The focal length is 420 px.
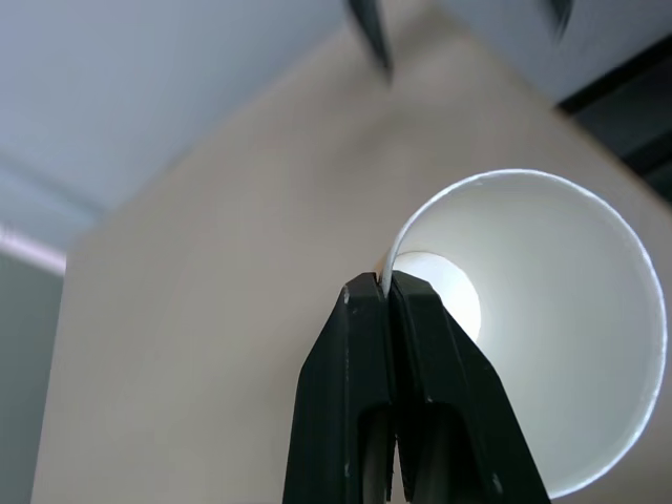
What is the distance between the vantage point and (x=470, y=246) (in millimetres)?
134

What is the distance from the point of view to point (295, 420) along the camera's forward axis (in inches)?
2.38

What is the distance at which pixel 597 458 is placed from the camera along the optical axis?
82mm

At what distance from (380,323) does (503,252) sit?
7.4 cm

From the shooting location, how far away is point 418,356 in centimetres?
6.4

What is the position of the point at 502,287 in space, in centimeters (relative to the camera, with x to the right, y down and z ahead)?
(5.6, 1.1, 14.0)

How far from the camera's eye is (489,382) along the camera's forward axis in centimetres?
6.3

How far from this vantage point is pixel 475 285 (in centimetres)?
14.8

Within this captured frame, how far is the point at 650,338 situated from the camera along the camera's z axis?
0.088m

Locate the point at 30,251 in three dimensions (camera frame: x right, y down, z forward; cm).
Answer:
(-63.3, -0.5, 84.7)

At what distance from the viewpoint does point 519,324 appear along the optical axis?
0.136 meters

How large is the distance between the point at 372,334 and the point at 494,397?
0.80 inches

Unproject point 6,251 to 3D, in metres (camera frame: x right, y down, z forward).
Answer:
(-0.657, -0.005, 0.814)

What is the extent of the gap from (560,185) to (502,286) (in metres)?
0.054

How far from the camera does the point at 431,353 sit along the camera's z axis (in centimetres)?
6.4

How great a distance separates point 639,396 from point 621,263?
0.029m
